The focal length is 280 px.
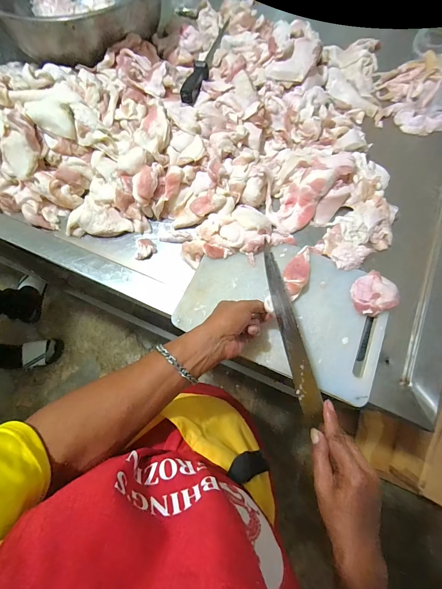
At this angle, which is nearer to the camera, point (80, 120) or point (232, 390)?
point (80, 120)

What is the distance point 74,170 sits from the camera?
0.55m

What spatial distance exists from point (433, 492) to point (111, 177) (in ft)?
3.84

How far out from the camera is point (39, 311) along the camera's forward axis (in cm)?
137.9

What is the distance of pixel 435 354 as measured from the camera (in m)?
0.47

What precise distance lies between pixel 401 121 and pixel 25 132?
0.77 metres

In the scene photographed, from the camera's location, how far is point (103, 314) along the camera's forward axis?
1.35 m

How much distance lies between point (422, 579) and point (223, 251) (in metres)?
1.56

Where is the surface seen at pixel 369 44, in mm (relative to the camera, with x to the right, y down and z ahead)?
(359, -604, 686)

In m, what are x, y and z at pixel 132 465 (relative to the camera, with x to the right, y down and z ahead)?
(-0.078, 0.151, 0.251)

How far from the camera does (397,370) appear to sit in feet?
1.57

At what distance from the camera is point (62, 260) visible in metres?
0.54

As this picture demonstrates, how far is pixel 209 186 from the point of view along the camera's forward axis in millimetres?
535

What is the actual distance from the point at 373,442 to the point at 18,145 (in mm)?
1286

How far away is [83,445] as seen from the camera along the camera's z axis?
0.951 ft

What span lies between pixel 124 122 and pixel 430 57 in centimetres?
72.1

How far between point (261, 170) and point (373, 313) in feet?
1.07

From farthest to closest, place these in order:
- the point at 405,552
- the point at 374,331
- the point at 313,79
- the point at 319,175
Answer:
the point at 405,552 → the point at 313,79 → the point at 319,175 → the point at 374,331

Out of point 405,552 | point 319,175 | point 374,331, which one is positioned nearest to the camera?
point 374,331

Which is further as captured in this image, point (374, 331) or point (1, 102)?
point (1, 102)

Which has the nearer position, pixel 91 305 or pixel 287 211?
pixel 287 211

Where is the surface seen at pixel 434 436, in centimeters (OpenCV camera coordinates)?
(61.5, 40.8, 81.9)

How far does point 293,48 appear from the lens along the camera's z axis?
23.55 inches
